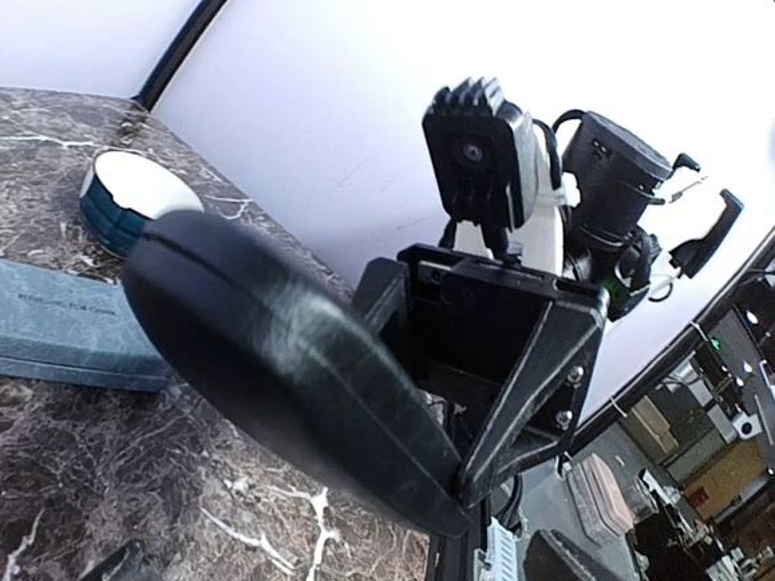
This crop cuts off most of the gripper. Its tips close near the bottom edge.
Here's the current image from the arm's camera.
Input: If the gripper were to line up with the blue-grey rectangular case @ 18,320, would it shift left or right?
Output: left
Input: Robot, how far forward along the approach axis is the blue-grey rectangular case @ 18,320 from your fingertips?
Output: 130mm
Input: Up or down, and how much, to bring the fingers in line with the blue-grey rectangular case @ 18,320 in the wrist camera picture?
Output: up: 3mm
